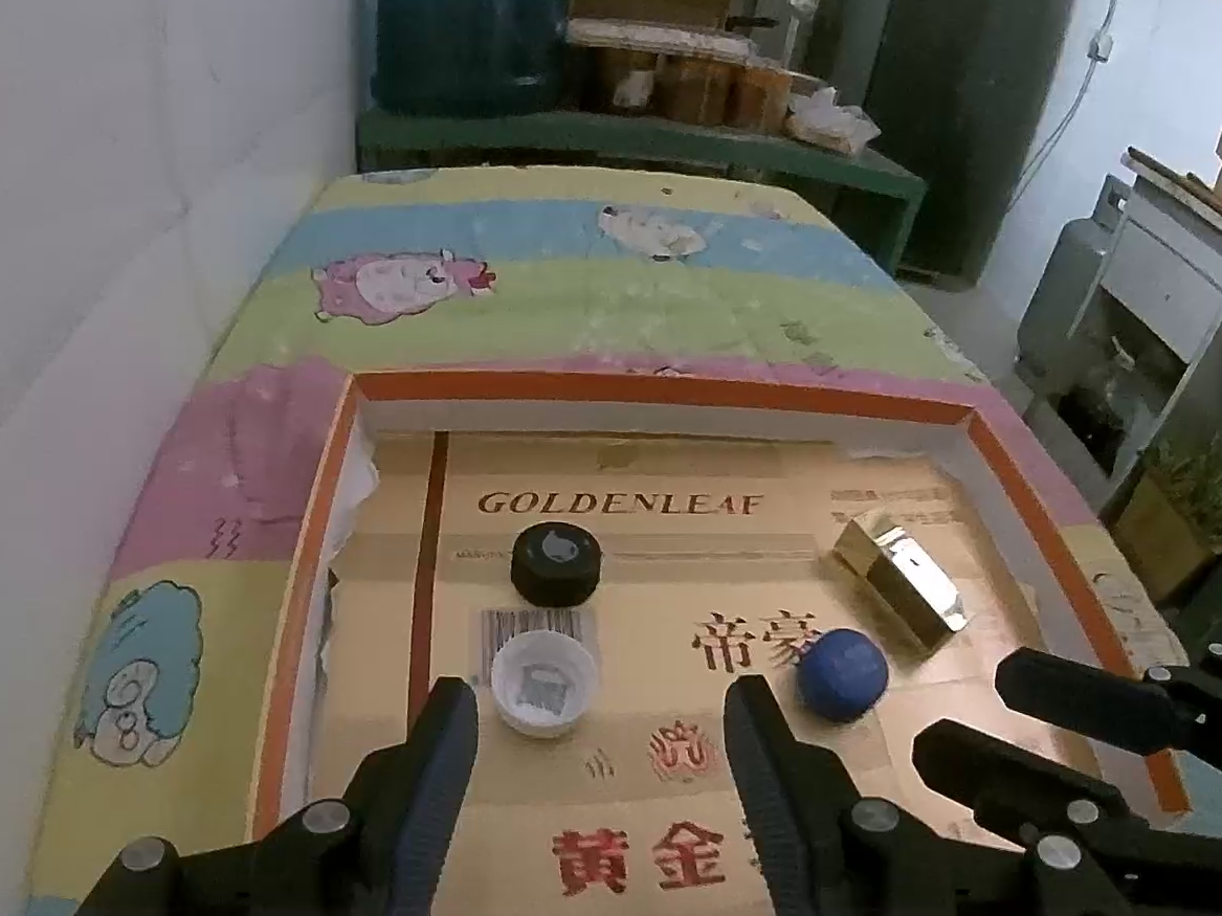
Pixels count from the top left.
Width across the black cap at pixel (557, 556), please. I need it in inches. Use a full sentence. To grasp the black cap at pixel (557, 556), the gripper must open about 1.1 inches.
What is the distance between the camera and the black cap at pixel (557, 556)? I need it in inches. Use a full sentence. As far as I can tell, the black cap at pixel (557, 556) is 8.2 inches from the camera.
